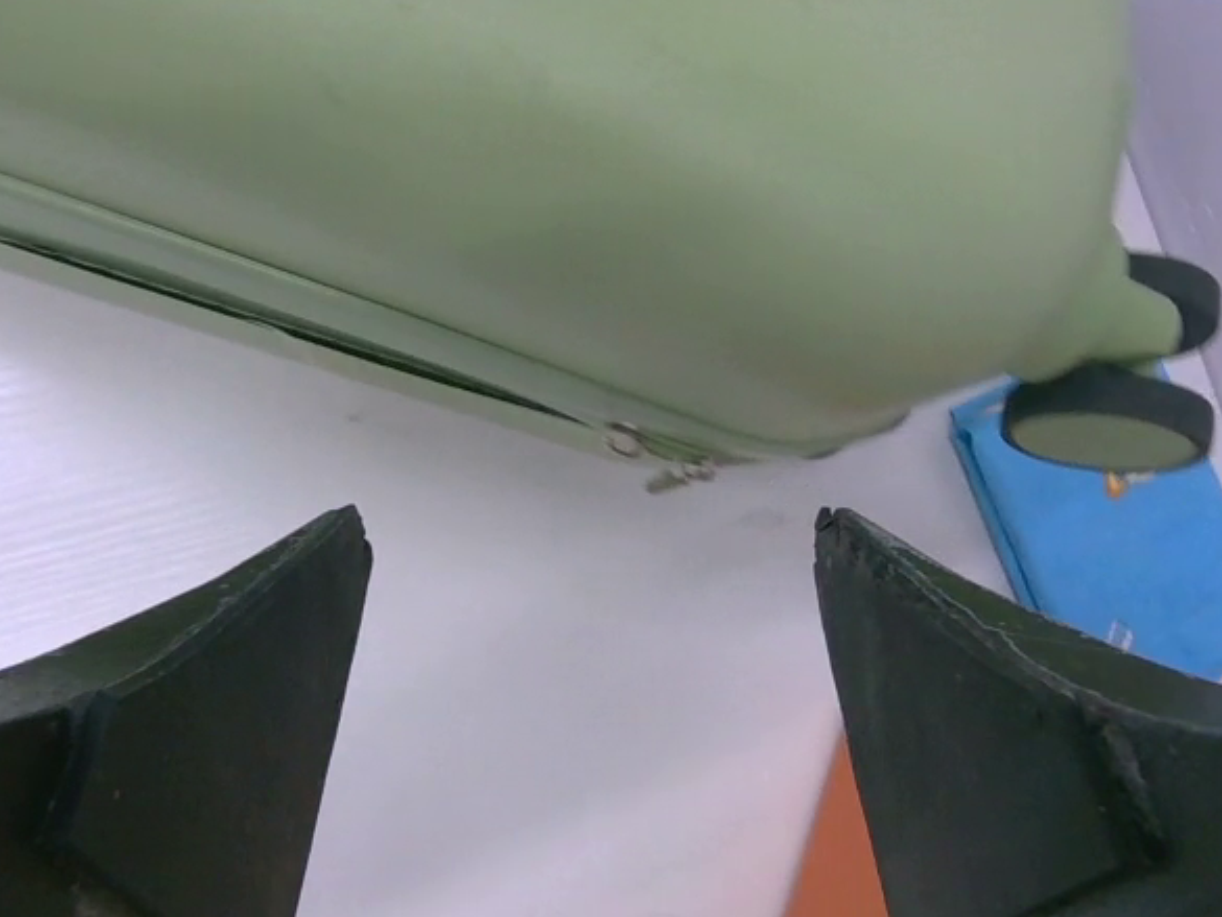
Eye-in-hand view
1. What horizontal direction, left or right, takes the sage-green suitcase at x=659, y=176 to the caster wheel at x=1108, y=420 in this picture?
right
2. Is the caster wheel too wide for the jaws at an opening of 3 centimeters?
yes
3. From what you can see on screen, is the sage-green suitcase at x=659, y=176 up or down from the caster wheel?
up
